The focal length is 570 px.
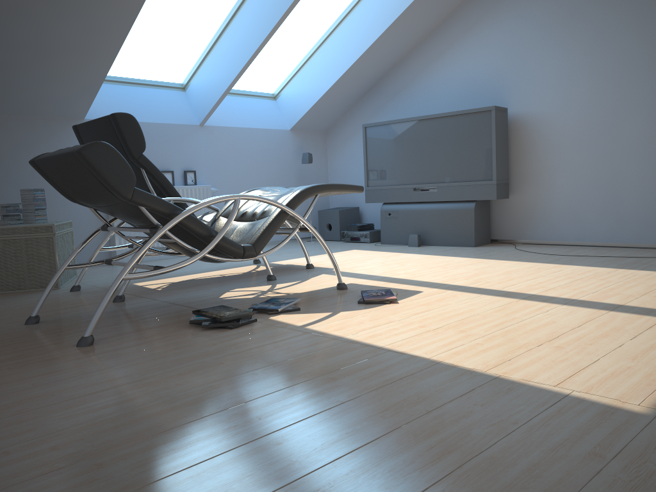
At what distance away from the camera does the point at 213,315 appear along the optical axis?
2.90m

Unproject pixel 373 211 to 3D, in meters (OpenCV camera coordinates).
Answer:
(0.60, -0.47, 7.60)

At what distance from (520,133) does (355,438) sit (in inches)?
204

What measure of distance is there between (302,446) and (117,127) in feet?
9.61

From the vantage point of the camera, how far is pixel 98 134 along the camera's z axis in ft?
13.1

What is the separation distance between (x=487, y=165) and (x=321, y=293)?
2.98 metres

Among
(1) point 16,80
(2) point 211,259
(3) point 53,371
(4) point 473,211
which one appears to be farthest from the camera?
(4) point 473,211

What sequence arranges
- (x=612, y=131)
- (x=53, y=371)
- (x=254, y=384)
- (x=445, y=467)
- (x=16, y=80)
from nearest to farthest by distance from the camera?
(x=445, y=467) < (x=254, y=384) < (x=53, y=371) < (x=16, y=80) < (x=612, y=131)

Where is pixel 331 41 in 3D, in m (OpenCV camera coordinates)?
(0.04, -2.48, 6.89)

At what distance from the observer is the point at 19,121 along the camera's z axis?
209 inches

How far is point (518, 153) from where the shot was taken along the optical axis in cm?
605

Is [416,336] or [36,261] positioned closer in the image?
[416,336]

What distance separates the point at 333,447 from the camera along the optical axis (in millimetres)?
1477

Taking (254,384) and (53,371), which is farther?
(53,371)

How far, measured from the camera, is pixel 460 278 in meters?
4.06

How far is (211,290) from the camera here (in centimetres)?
404

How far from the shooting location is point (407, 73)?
698 cm

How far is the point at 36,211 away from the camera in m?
4.72

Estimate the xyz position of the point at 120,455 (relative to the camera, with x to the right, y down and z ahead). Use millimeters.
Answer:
(-544, 549, 1491)

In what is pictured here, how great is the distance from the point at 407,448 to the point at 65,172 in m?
2.32

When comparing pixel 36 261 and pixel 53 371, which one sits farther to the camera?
pixel 36 261

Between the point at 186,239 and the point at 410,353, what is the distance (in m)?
1.55

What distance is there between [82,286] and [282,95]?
4.13 m
